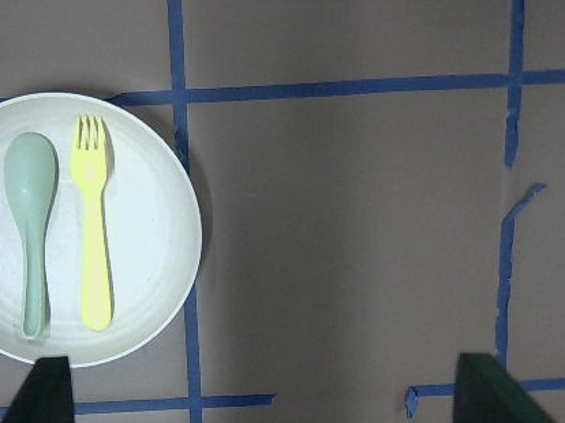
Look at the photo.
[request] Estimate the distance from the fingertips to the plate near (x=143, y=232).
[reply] 32 centimeters
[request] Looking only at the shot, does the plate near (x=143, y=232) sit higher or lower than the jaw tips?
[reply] higher
